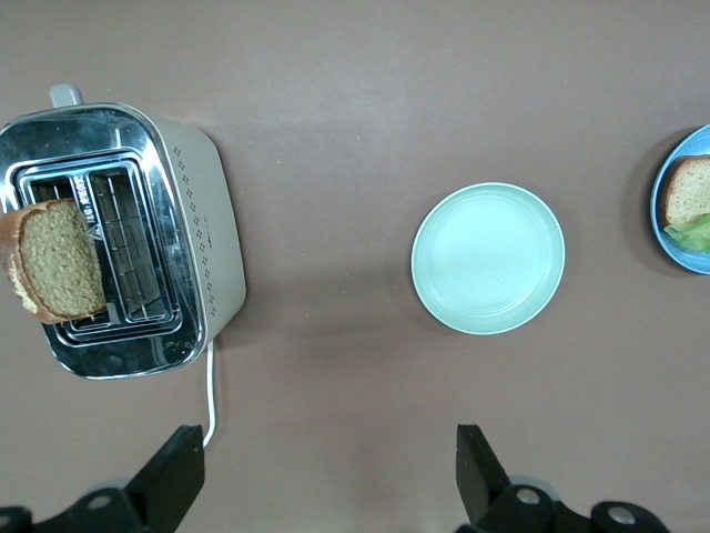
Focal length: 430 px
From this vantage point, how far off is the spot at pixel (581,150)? That's 54.8 centimetres.
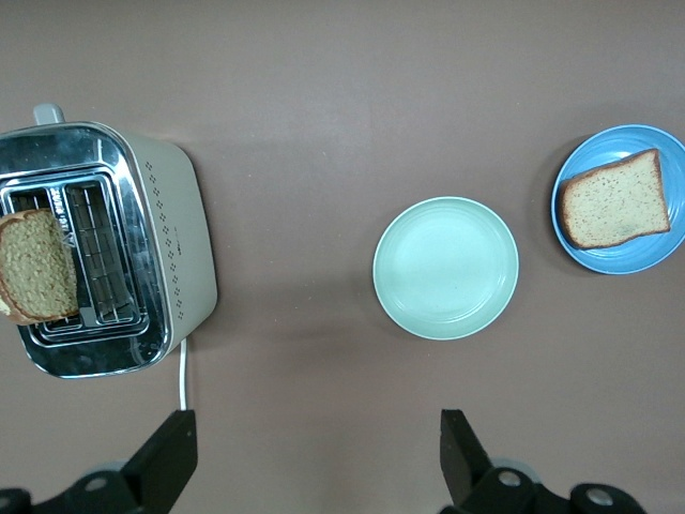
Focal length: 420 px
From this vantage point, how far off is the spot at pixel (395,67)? That's 54.3 centimetres.
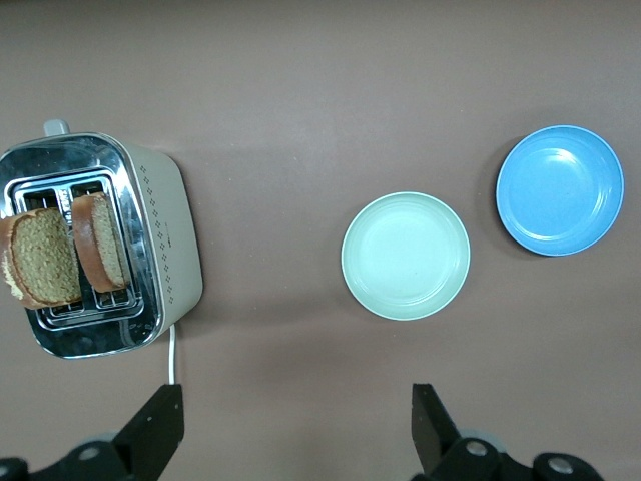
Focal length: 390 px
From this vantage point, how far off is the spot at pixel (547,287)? That's 63.0 centimetres.
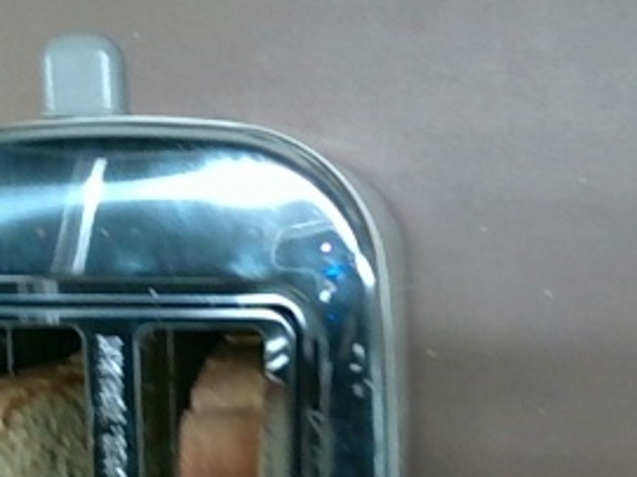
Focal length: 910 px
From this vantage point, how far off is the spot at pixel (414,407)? That's 42.9 centimetres.
